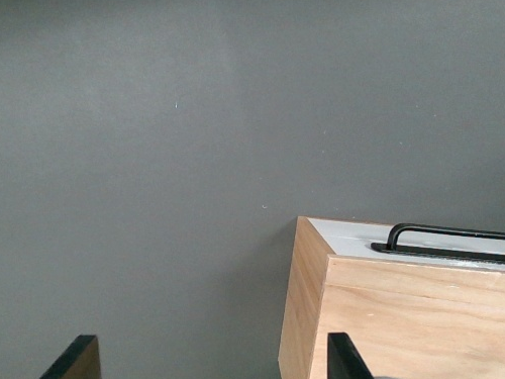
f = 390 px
How far does the camera sit from the box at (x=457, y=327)?
[A] 10.0 inches
[B] 17.1 inches
-> B
Are the gripper fingertips closer than 30 inches to the black bar handle?
[A] Yes
[B] No
-> A
What's the horizontal offset of the box from the tool tip in this view?
[A] 10.0 inches to the right
[B] 10.0 inches to the left
-> A
